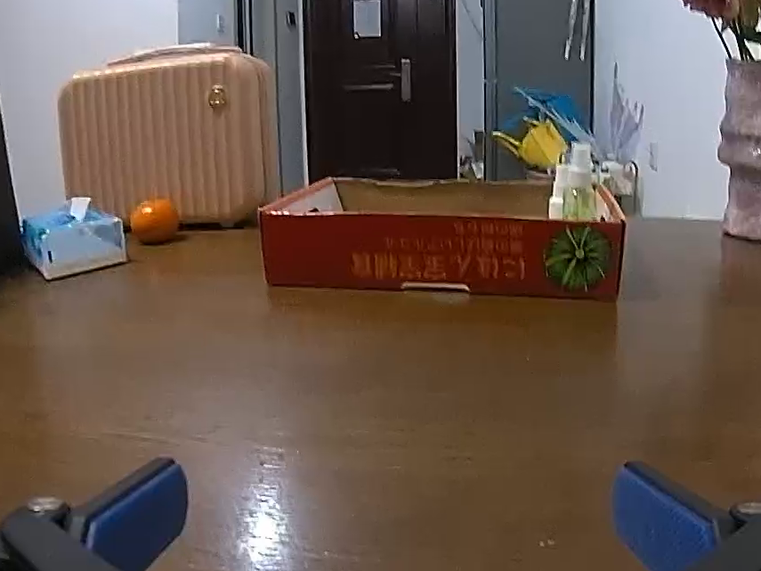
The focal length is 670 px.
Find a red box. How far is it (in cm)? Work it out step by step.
Pixel: (344, 232)
Edge pixels: (261, 227), (623, 243)
Size in the image = sqrt((623 - 261)^2 + (243 - 227)^2) = 362 px
Physical size ≈ 32.6 cm
Distance = focal length * physical size / size in the image = 670 * 32.6 / 362 = 60.3 cm
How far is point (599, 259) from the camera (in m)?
0.55
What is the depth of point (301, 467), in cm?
32.8
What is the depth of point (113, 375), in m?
0.43
